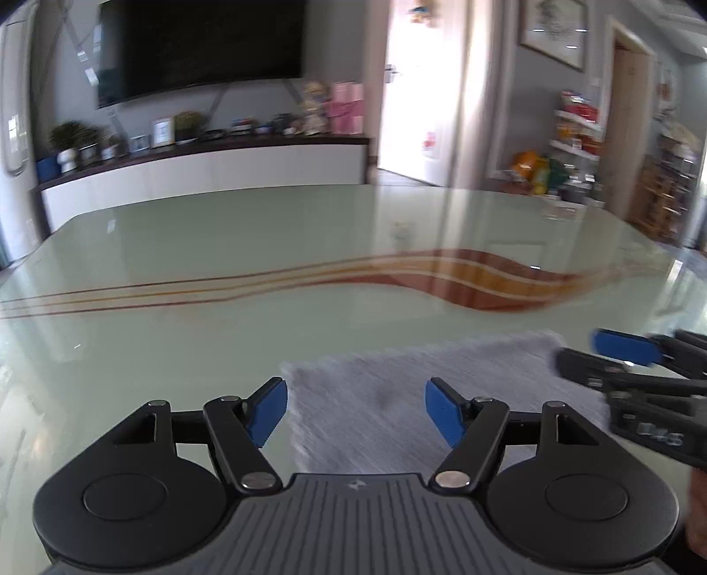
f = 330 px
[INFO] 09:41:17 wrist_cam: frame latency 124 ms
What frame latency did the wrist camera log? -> 124 ms
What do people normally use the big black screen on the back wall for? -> Watching shows and films
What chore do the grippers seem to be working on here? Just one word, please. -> Folding
I'd like the distance from the camera to the table @ (185, 247). (Unit: m) Format: JSON -> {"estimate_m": 0.356}
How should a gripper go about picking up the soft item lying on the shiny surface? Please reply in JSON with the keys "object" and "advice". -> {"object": "gray cloth", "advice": "Pinch it by an edge or corner and lift slowly so it doesn't bunch up."}
